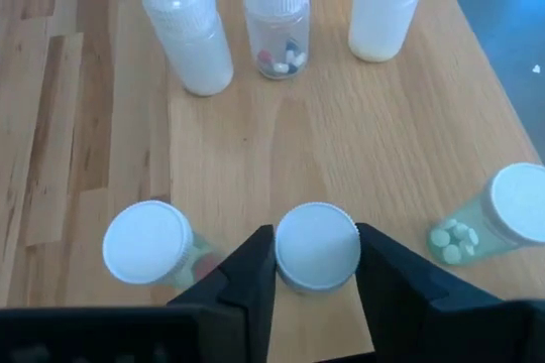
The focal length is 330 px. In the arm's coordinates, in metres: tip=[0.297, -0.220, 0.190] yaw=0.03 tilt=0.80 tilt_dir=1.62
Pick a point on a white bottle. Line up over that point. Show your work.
White bottle: pixel (186, 20)
Where the gripper would land: (317, 237)
Error right in the picture ≈ -0.056 m
Error up in the picture ≈ 0.099 m
Picture right, in the arm's axes = (cos(yaw), sin(yaw)) = (cos(0.03), sin(0.03)) = (1.000, 0.030)
Picture up, in the arm's axes = (-sin(yaw), cos(yaw)) = (-0.030, 1.000)
Move = error right * picture right + error up * picture up = -0.056 * (1.000, 0.030) + 0.099 * (-0.030, 1.000) = (-0.059, 0.097) m
New position = tip + move = (0.297, -0.220) + (-0.059, 0.097) = (0.238, -0.123) m
Distance to move = sqrt((-0.059)^2 + 0.097^2) = 0.114 m
Lined up before the move (within 0.02 m)? 0.114 >= 0.02, so no
